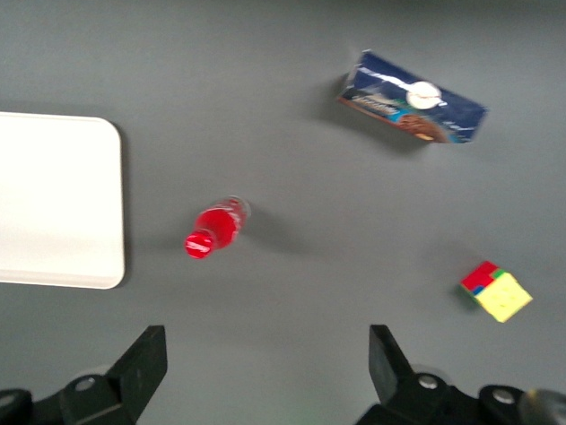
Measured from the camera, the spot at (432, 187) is 52.0 cm away.
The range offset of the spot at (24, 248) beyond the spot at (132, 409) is 44.6 cm.
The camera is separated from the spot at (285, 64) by 49.5 cm.
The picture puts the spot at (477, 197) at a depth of 52.1 cm.
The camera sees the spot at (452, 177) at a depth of 51.7 cm.
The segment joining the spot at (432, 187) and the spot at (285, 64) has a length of 28.5 cm.
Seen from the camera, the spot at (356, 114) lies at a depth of 50.4 cm.
